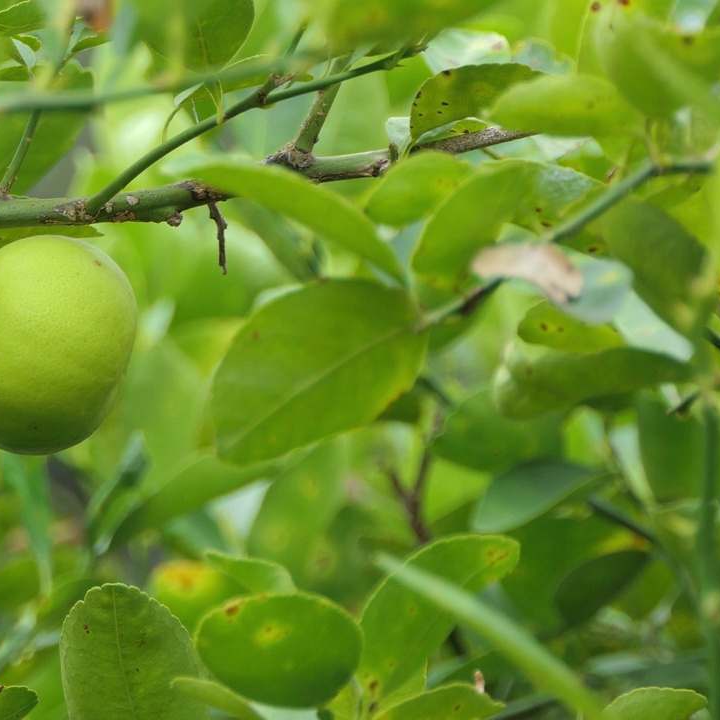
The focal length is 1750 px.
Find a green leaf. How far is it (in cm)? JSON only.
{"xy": [498, 636], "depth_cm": 32.0}
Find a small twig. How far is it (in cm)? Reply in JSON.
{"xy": [233, 112], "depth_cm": 41.7}
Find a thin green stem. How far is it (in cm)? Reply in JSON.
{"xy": [39, 103], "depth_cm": 33.5}
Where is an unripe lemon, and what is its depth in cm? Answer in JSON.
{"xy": [37, 345], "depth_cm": 44.6}
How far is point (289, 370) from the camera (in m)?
0.407
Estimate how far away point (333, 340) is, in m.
0.406
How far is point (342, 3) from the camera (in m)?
0.344
